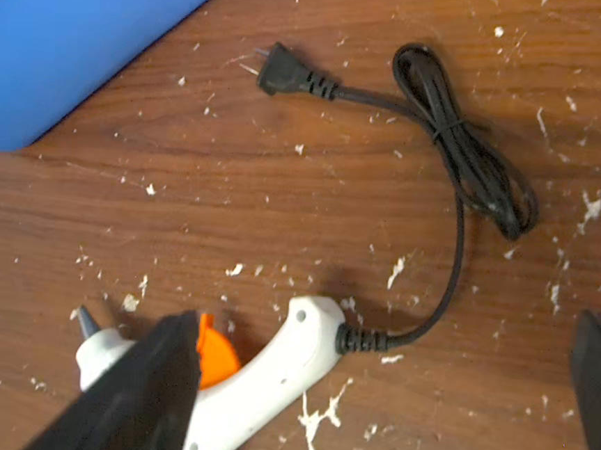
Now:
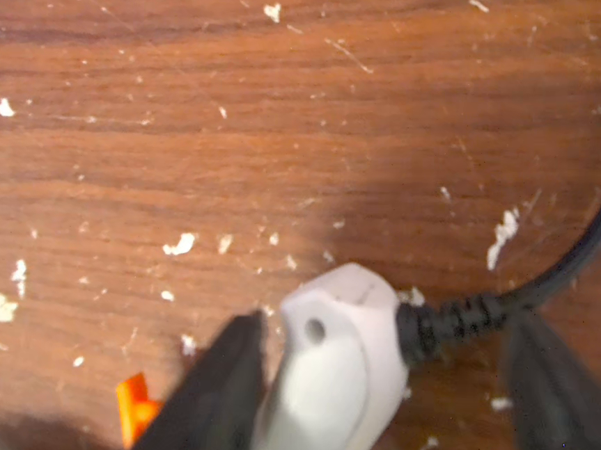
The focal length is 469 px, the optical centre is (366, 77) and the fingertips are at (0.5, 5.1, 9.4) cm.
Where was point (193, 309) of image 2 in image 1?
[237, 306]
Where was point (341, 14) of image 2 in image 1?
[332, 153]
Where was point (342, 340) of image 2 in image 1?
[313, 322]
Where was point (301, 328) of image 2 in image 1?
[295, 313]
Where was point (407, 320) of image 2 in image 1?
[342, 333]
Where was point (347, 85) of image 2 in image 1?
[331, 189]
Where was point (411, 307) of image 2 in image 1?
[347, 320]
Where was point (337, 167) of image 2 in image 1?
[320, 232]
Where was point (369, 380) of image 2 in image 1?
[319, 346]
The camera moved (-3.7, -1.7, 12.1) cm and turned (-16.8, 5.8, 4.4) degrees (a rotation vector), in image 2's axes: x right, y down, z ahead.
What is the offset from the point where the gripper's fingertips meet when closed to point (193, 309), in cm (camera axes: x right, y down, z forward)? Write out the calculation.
Same point in image 1: (237, 306)
Lens distortion: small
With the camera's turn undone = (237, 306) rotated by (16.8, -5.8, -4.4) degrees = (211, 167)
Parallax in y = 167 - 309 = -142 px
Pixels from centre = 167 - 77 = 90 px
Depth = (focal length * move down - pixels from centre * move ahead) / parallax = (469 * (-1.7) - 90 * 12.1) / (-142) = (-797.3 - 1089) / (-142) = -1886.3 / (-142) = 13.3 cm
Right of the camera ~ -4.9 cm
Down from the camera ~ 6.2 cm
Offset = (right, down, depth) - fingertips = (-4.9, 6.2, 13.3) - (0.5, 5.1, 9.4) = (-5.4, 1.1, 3.9) cm
Between the fingers? no
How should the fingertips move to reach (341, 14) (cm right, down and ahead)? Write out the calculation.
Same point in image 1: (332, 153)
Lens distortion: small
With the camera's turn undone = (332, 153) rotated by (16.8, -5.8, -4.4) degrees = (284, 19)
Parallax in x = 284 - 341 = -57 px
Pixels from centre = 284 - 366 = -82 px
Depth = (focal length * move right - pixels from centre * move ahead) / parallax = (469 * (-3.7) - (-82) * 12.1) / (-57) = (-1735.3 - (-992.2)) / (-57) = -743.1 / (-57) = 13.0 cm
Right of the camera ~ -0.7 cm
Down from the camera ~ -1.6 cm
Offset = (right, down, depth) - fingertips = (-0.7, -1.6, 13.0) - (0.5, 5.1, 9.4) = (-1.2, -6.7, 3.6) cm
Between the fingers? no
